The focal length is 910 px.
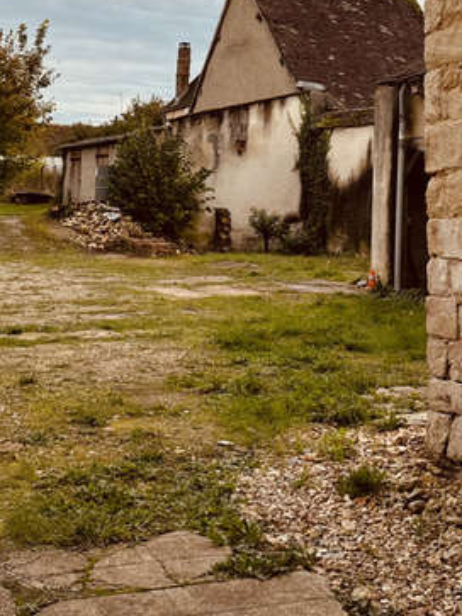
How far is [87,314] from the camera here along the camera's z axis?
9925mm

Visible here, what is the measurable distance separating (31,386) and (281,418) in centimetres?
182

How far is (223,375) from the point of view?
6652 mm

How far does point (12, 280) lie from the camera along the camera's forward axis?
1358cm

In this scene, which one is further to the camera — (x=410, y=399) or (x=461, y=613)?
(x=410, y=399)

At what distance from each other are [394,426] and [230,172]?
51.5 feet

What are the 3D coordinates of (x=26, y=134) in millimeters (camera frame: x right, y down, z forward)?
(-6856, -5812, 30357)

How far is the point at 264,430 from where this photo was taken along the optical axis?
5.25m

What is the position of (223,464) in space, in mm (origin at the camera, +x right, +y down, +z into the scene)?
(-34, 749, 4618)

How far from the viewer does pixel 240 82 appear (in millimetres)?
20609

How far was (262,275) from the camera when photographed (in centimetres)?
1459

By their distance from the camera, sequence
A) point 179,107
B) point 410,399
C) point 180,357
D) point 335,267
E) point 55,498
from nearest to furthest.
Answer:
point 55,498 < point 410,399 < point 180,357 < point 335,267 < point 179,107

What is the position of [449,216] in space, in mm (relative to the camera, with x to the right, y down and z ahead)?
(1022, -429, 4224)

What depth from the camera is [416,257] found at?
39.2 feet

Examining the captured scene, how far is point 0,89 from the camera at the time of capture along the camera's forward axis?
2925 cm

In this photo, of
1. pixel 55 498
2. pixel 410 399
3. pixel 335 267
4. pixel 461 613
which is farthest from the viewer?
pixel 335 267

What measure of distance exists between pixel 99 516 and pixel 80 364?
11.1 feet

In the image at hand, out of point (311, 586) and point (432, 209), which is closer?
point (311, 586)

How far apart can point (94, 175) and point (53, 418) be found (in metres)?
22.3

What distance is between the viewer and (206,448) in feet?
16.0

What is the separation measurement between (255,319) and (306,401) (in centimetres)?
361

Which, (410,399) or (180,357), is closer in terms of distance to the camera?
(410,399)

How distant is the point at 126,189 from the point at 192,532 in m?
16.7
